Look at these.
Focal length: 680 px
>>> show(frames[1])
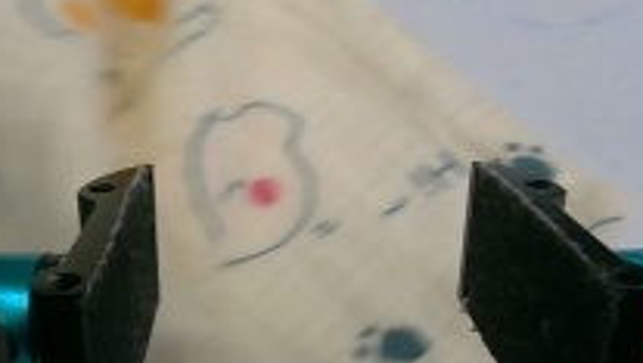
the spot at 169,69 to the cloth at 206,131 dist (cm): 2.6
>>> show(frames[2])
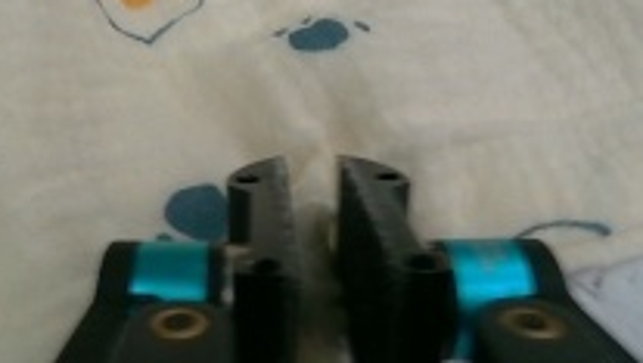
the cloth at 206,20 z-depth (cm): 12.3
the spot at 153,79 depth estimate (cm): 11.5
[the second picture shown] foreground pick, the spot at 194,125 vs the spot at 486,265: spot at 486,265
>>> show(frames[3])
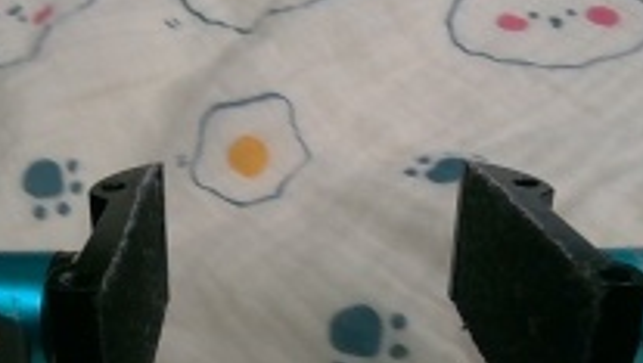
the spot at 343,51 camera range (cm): 18.8
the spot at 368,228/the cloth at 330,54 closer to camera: spot at 368,228
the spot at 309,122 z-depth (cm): 17.2
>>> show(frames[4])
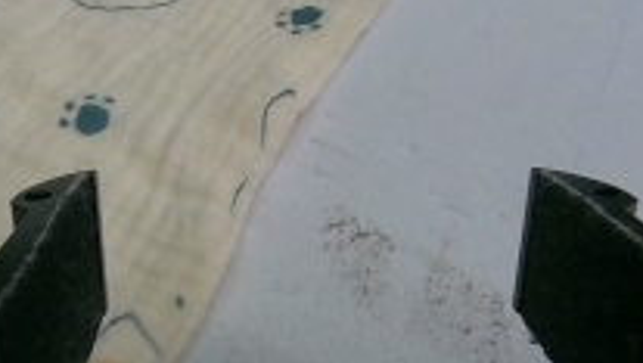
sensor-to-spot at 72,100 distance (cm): 18.8
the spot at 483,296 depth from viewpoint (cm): 16.2
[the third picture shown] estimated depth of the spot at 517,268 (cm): 8.8
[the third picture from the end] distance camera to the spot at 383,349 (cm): 7.7
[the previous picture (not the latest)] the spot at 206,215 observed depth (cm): 15.4
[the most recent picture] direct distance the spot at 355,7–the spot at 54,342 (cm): 17.0
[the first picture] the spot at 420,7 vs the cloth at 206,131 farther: spot at 420,7
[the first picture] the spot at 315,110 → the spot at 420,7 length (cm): 5.8
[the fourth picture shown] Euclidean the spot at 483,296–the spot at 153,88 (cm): 10.7
